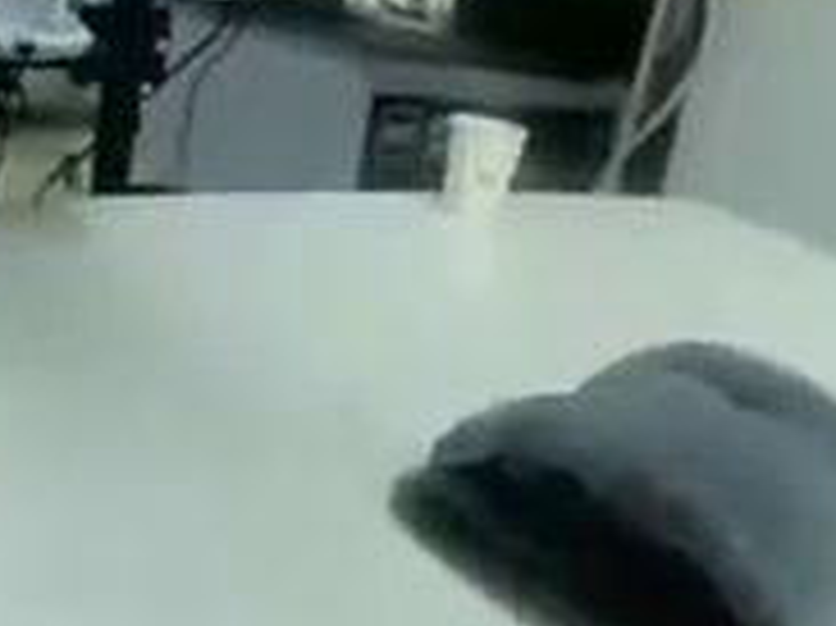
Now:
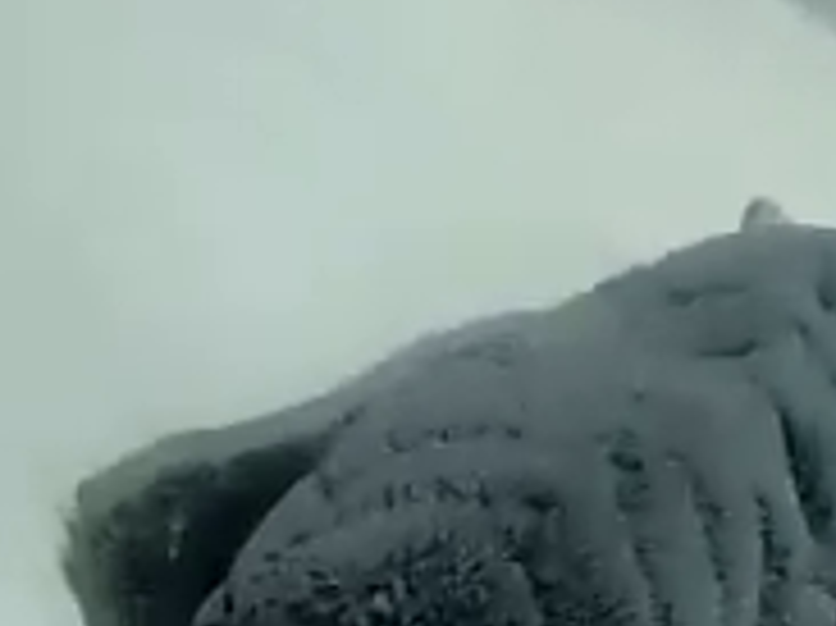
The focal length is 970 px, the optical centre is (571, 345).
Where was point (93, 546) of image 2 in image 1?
[402, 516]
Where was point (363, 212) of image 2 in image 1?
[463, 400]
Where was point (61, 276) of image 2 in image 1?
[346, 440]
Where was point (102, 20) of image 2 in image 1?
[299, 338]
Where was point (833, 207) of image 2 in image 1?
[739, 347]
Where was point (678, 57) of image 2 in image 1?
[621, 284]
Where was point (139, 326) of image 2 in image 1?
[387, 452]
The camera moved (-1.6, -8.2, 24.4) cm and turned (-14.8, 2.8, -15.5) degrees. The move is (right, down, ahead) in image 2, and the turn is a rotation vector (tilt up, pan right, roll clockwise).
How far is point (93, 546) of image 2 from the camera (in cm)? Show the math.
Match in image 1: (402, 516)
Lens distortion: too large to triangulate
Estimated depth ~ 13.3 cm
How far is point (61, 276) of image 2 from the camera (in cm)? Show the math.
Match in image 1: (346, 440)
Lens distortion: too large to triangulate
Estimated depth ~ 16.8 cm
